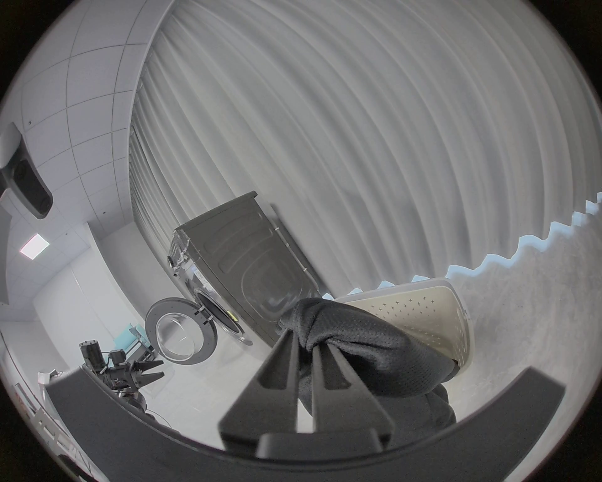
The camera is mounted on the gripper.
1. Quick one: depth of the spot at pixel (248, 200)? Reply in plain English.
Looking through the camera, the spot at pixel (248, 200) is about 27.1 inches away.
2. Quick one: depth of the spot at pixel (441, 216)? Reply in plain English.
Looking through the camera, the spot at pixel (441, 216) is about 21.1 inches away.
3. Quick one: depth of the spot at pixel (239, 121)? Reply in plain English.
Looking through the camera, the spot at pixel (239, 121) is about 29.3 inches away.
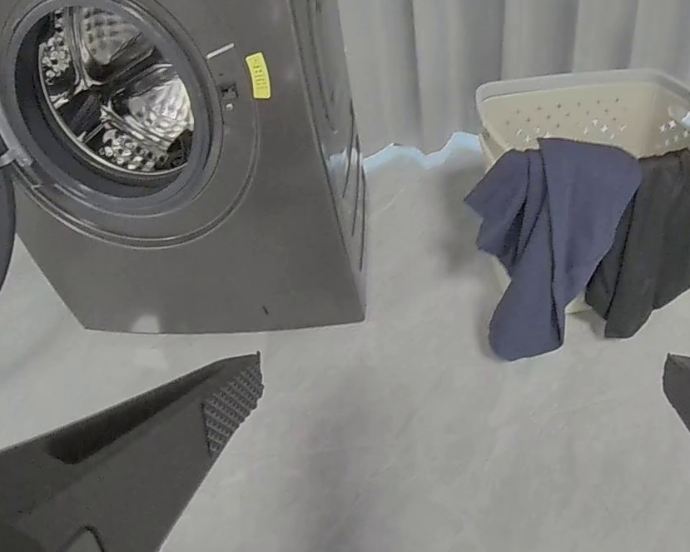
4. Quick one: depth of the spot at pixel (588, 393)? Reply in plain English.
Looking through the camera, the spot at pixel (588, 393) is about 24.3 inches away.
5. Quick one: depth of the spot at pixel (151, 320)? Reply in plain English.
Looking through the camera, the spot at pixel (151, 320) is about 32.9 inches away.
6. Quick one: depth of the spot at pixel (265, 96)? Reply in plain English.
Looking through the camera, the spot at pixel (265, 96) is about 19.1 inches away.
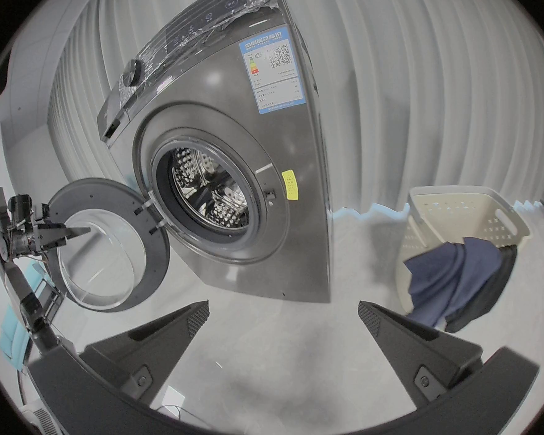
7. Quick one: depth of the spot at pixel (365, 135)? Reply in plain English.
Looking through the camera, the spot at pixel (365, 135) is about 23.5 inches away.
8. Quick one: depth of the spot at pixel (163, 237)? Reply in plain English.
Looking through the camera, the spot at pixel (163, 237) is about 18.2 inches away.
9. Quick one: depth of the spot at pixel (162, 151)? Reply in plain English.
Looking through the camera, the spot at pixel (162, 151) is about 12.0 inches away.
